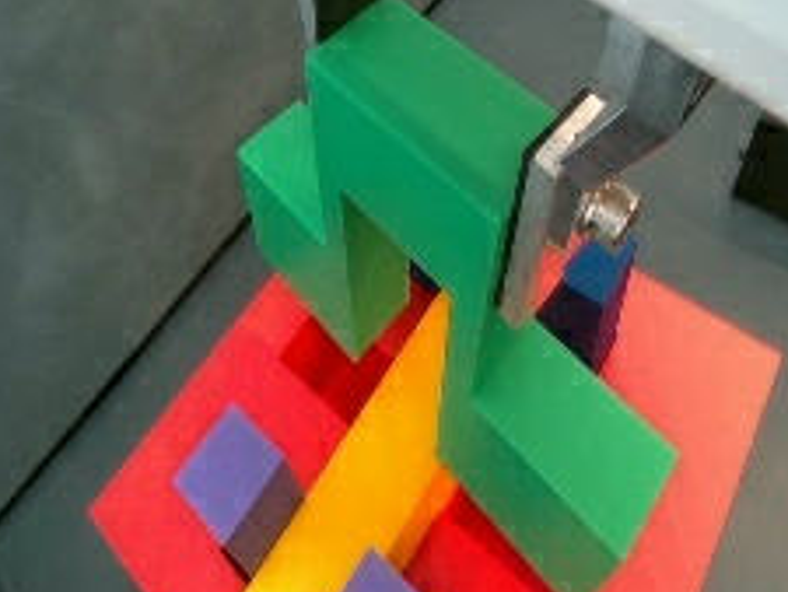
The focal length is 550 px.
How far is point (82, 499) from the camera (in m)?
0.32
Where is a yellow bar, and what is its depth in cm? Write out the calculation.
Location: (386, 485)
Edge pixels: (320, 480), (420, 538)
Apparent size = sqrt((420 - 320)^2 + (538 - 480)^2) = 116 px
True size ≈ 4.3 cm
Depth = focal length * true size / apparent size = 550 * 4.3 / 116 = 20.4 cm
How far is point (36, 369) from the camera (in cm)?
33.1
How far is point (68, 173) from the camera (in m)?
0.34
